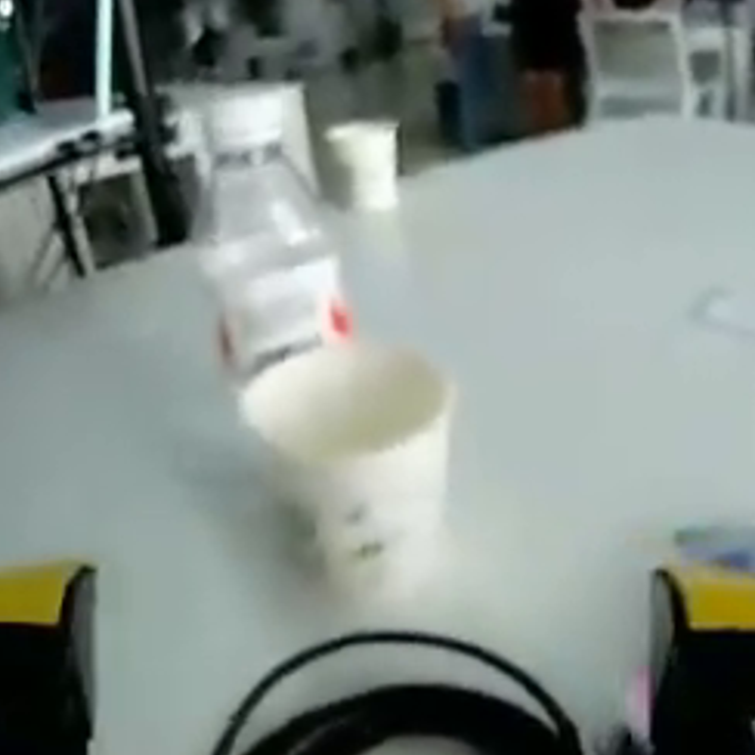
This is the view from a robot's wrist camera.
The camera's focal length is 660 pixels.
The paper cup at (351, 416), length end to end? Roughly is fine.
0.09 metres

